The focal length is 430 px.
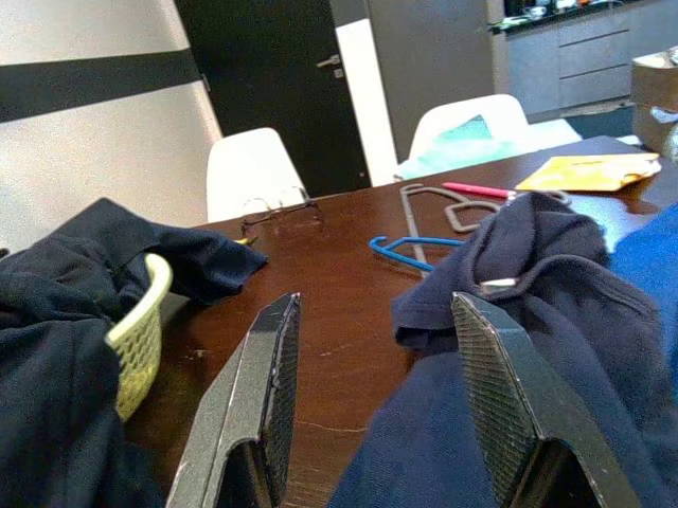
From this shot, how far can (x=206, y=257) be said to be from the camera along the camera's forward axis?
0.529 metres

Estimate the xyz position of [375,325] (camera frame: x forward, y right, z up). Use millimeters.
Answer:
(401, 35, -68)

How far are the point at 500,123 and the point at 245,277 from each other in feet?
2.548

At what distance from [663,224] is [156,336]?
0.429 metres

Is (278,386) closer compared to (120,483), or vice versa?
(278,386)

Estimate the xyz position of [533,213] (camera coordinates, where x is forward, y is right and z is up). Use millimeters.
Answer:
(302, 137, 27)

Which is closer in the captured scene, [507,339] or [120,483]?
[507,339]

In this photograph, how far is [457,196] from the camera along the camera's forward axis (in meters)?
0.635

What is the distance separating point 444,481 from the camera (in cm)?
20.3

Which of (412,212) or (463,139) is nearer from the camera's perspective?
(412,212)

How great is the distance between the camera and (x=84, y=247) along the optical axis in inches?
16.05

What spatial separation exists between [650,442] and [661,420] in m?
0.014

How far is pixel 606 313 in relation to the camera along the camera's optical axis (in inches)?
9.52

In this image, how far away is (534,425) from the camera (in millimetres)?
70

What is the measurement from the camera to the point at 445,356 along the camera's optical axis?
0.960 feet

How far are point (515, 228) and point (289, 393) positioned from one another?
9.75 inches

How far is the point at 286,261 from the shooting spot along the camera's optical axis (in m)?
0.591

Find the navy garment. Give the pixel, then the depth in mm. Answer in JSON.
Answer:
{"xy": [530, 274], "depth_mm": 278}
